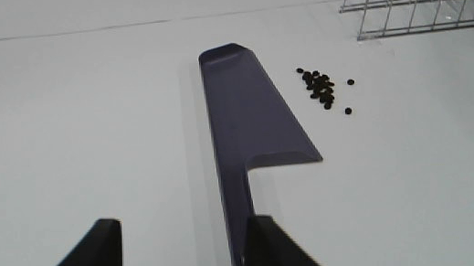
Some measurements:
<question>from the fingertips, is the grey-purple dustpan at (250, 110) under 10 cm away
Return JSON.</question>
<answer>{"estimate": false}</answer>
